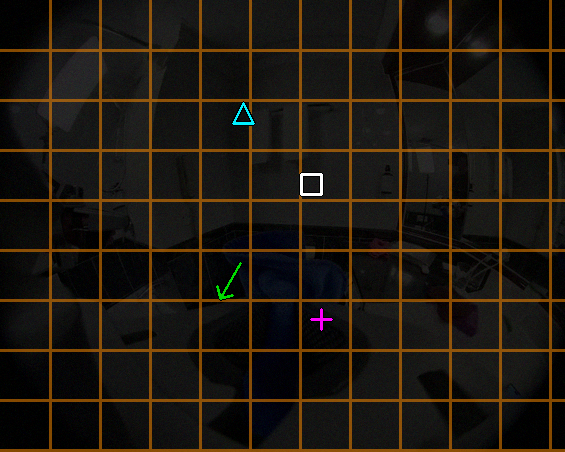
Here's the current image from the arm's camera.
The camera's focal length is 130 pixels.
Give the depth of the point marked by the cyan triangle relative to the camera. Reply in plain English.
The distance between the lens and the point marked by the cyan triangle is 30.0 inches.

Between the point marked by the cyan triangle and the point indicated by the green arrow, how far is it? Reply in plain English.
The actual distance between the point indicated by the green arrow and the point marked by the cyan triangle is close to 53.7 inches.

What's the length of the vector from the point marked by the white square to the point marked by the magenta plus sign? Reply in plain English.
The point marked by the white square and the point marked by the magenta plus sign sit about 31.7 inches from each other.

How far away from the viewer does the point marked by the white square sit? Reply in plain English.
The distance from the camera to the point marked by the white square comes out to 31.0 inches.

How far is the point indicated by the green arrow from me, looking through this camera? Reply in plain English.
In camera coordinates, the point indicated by the green arrow has a depth of 34.2 inches.

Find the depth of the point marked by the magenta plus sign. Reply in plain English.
From where the picture was taken, the point marked by the magenta plus sign is about 2.7 inches away.

